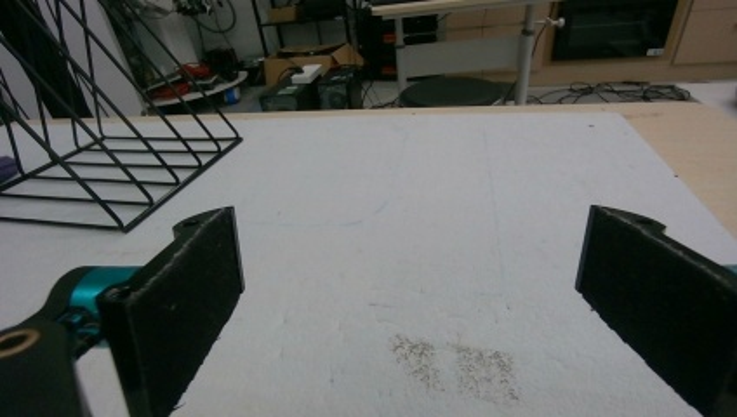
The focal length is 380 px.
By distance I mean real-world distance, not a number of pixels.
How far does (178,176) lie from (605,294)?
0.338 metres

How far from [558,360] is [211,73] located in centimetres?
304.2

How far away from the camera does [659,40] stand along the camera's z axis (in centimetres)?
211.8

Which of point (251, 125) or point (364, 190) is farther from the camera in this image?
point (251, 125)

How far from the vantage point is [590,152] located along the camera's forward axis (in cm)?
30.3

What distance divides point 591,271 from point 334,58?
2.603 metres

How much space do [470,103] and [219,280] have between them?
1107mm

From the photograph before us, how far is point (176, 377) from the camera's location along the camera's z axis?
6.6 cm

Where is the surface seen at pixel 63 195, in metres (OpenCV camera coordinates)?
(-0.267, -0.012, 0.328)

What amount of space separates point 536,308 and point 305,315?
113 millimetres

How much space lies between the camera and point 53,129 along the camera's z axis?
512mm

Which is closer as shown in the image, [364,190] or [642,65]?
[364,190]

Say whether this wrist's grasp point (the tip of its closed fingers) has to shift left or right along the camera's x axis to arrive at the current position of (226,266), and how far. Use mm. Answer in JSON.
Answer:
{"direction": "left", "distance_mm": 41}

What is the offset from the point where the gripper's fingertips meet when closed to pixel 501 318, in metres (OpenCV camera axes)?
(0.054, 0.043, 0.064)

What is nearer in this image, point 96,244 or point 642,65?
point 96,244

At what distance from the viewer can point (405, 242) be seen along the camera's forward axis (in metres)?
0.230

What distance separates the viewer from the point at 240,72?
293.1cm

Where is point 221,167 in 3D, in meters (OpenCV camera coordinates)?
(-0.134, -0.038, 0.345)

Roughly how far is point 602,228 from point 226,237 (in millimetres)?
88

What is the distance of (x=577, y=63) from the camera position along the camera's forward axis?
2246mm

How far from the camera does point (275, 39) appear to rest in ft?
10.298

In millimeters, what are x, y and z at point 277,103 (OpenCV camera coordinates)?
(-380, -444, 1581)

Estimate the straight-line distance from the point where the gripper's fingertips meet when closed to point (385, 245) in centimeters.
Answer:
11.8

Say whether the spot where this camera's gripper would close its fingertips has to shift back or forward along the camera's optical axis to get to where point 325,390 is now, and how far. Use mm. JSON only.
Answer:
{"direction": "forward", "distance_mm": 43}

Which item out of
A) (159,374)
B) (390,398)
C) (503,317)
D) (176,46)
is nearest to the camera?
(159,374)

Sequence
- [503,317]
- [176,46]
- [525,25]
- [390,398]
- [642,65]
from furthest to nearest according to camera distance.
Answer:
[176,46], [642,65], [525,25], [503,317], [390,398]

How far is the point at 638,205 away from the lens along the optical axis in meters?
0.238
